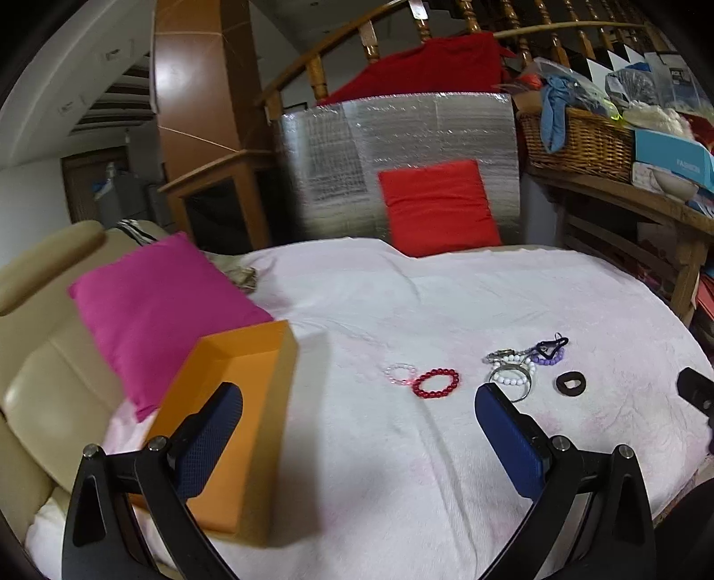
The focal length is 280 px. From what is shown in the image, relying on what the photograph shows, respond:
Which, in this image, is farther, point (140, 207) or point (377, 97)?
point (140, 207)

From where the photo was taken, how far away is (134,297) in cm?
42.5

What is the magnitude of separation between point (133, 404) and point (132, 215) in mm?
4079

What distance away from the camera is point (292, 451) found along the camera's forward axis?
0.310 m

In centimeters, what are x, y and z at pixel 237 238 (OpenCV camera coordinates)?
(-47.8, -27.3, 100.5)

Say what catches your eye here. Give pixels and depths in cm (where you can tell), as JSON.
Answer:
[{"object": "white cloth", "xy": [446, 304], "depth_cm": 54.4}, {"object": "orange box", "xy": [251, 435]}]

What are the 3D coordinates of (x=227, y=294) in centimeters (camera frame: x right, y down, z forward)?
(-29.9, -2.7, 58.7)

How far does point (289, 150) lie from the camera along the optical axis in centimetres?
98.9

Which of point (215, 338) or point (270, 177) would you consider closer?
point (215, 338)

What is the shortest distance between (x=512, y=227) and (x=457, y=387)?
1.025 meters

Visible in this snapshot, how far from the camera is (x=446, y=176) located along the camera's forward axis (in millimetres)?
942

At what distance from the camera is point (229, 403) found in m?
0.095

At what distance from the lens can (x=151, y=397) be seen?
0.396 m

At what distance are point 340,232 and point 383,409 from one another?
38.04 inches

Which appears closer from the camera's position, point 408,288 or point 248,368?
point 248,368

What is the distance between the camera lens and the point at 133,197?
9.391ft

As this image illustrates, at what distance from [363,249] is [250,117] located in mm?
773

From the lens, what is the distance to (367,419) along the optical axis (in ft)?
1.108
